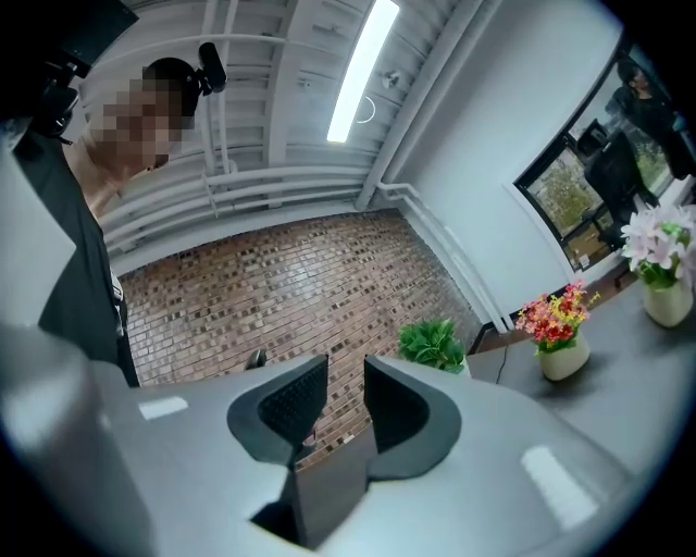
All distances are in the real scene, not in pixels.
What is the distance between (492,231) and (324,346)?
2182mm

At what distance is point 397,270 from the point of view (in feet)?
6.159

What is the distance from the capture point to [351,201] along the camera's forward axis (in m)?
2.245

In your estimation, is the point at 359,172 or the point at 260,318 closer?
the point at 260,318

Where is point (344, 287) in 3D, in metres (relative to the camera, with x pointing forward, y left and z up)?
(1.536, 0.026, -0.117)

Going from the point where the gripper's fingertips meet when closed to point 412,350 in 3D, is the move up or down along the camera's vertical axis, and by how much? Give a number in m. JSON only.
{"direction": "down", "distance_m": 0.190}

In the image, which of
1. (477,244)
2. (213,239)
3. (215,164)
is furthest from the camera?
(477,244)

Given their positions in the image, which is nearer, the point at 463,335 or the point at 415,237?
the point at 463,335

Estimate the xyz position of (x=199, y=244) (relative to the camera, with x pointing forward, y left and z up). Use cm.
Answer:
(123.7, 139.5, 29.4)

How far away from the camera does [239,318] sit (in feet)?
3.612

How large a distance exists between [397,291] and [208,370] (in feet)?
5.940

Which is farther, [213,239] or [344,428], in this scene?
[213,239]

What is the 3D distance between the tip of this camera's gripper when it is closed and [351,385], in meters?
1.290

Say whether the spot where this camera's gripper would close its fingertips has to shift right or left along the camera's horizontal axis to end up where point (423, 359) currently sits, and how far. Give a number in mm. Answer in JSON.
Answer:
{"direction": "right", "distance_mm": 259}

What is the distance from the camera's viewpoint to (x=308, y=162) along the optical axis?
175.2 centimetres

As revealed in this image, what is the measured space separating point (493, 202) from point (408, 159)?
1307mm

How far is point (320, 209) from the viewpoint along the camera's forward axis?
1953 mm

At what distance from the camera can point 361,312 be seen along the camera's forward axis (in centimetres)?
146.4

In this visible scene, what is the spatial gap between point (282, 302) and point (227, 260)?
0.643 m

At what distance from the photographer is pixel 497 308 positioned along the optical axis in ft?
5.180

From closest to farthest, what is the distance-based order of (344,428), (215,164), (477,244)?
(344,428), (215,164), (477,244)

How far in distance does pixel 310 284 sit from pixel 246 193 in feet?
3.320

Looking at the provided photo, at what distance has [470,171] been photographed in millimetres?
1479

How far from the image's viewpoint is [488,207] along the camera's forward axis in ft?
4.822

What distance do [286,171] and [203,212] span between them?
2.772ft

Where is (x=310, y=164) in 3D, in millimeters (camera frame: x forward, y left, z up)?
(1795, 452, 1372)

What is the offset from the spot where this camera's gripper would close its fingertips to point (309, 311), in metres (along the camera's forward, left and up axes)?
(1.209, 0.302, -0.247)
